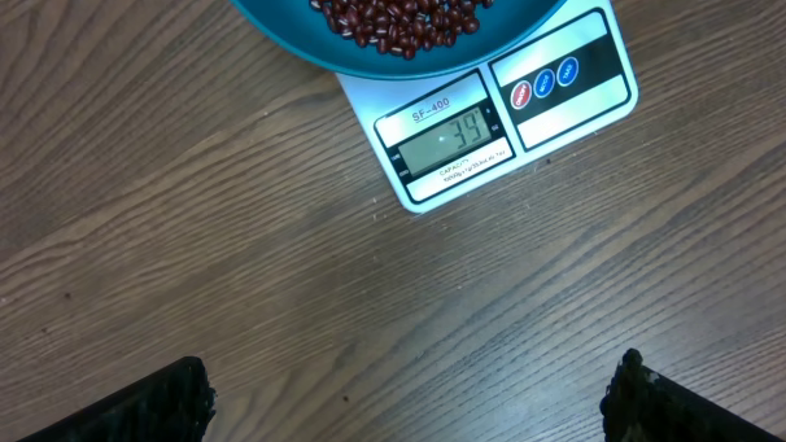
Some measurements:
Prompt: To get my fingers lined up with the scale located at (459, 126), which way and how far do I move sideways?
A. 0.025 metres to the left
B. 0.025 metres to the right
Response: B.

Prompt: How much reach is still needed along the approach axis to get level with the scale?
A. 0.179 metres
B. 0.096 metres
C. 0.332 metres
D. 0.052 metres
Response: A.

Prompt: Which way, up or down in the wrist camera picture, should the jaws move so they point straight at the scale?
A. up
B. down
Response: A.

